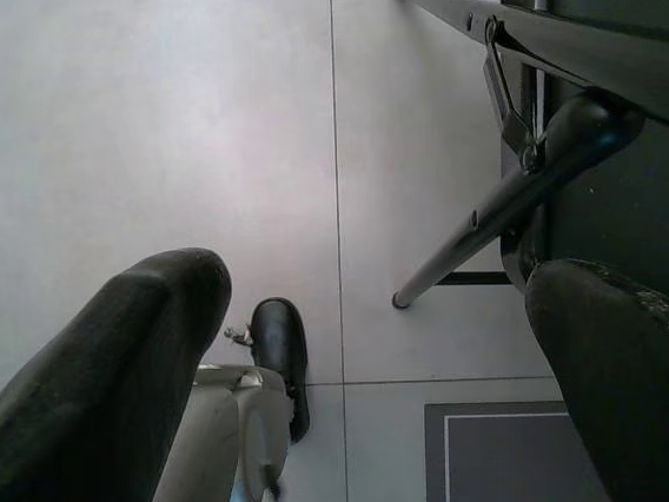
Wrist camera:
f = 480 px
- Compute the norm of the vector from the point at <563, 288> to the folding black chair @ <573, 73>. In cm, please.
= 13.3
- Along the viewing direction, how far away is the point at <565, 63>? In cm, please.
= 18.9
- Work out how far the point at <26, 376> is from the camera's viewpoint. In cm, please.
= 5.9
- Which is nearer in depth, the point at <132, 197> or the folding black chair @ <573, 73>?
= folding black chair @ <573, 73>
- Tell which is farther away: the point at <385, 500> or the point at <563, 288>.
= point at <385, 500>
- How far into the scene is the point at <15, 184>, counting from the camera? In cm, please.
= 65.9
- Can you tell how far the point at <35, 211> is from the camera? In cm, please.
= 65.9
